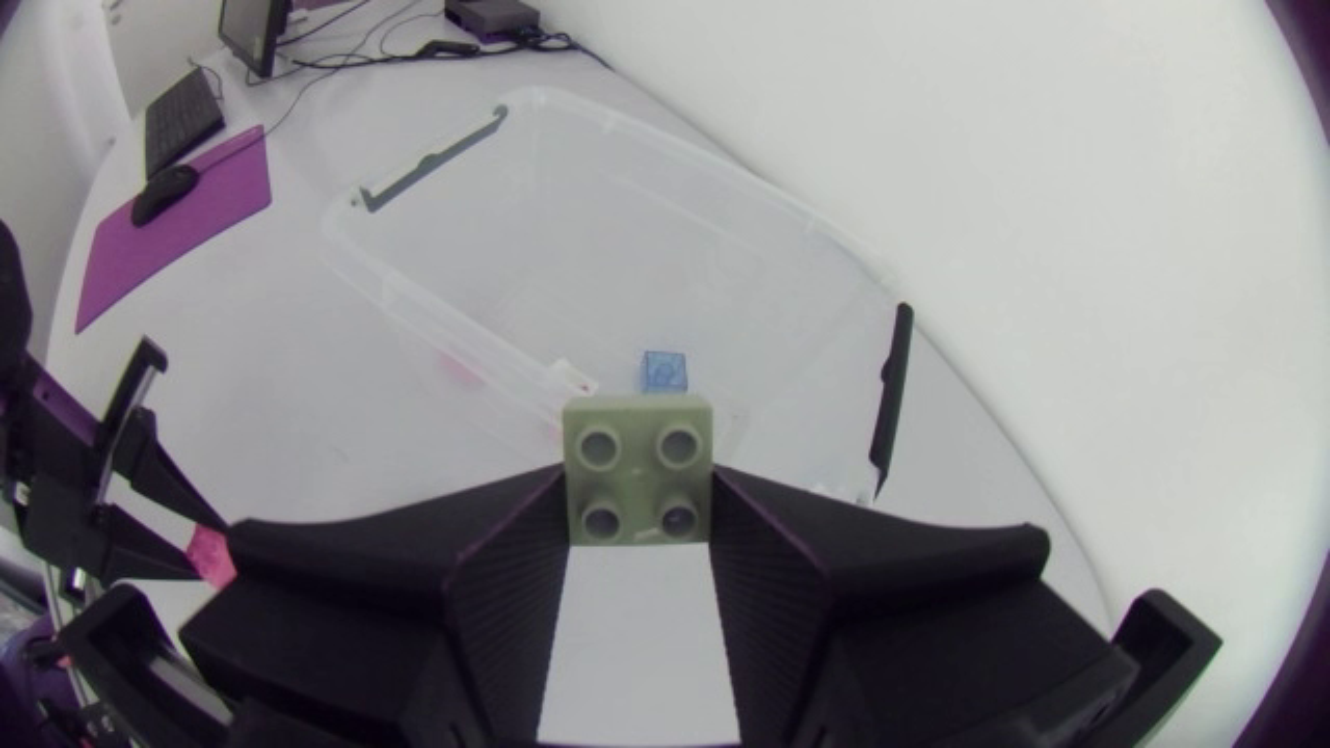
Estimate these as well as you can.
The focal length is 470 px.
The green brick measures 30 mm across.
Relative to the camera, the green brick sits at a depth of 96 mm.
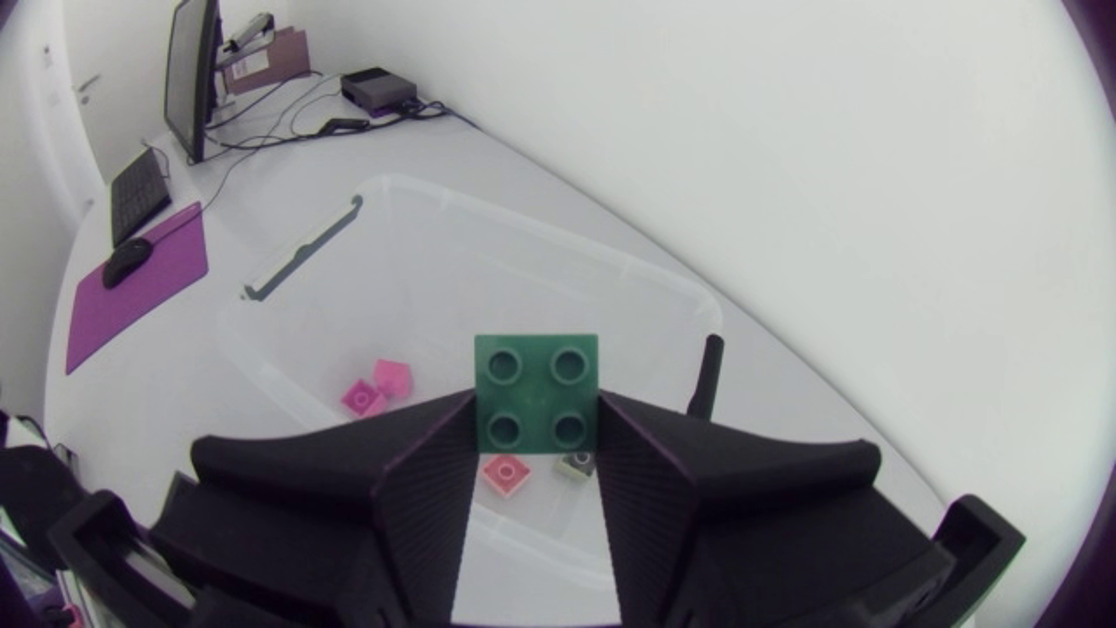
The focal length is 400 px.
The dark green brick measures 30 mm across.
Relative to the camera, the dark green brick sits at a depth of 97 mm.
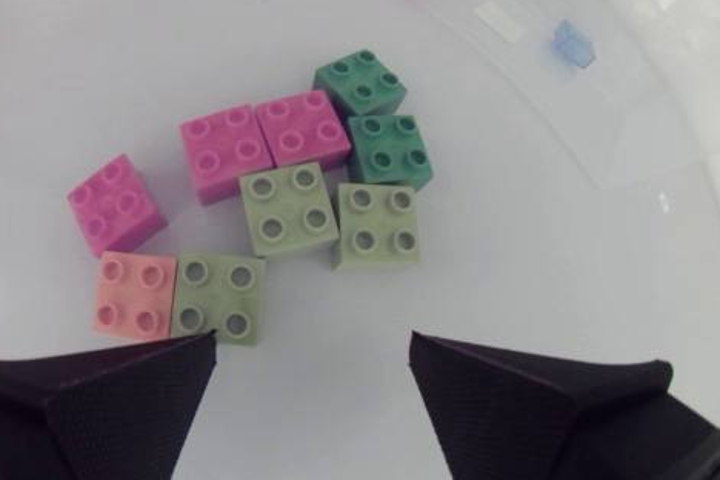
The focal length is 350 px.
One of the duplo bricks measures 31 mm across.
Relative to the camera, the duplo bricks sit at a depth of 126 mm.
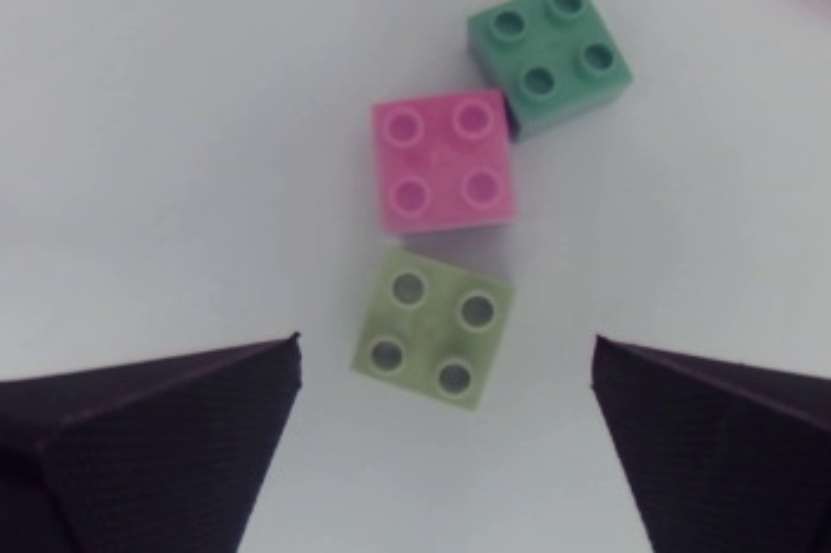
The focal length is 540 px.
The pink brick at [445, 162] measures 31 mm across.
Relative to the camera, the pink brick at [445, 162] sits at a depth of 123 mm.
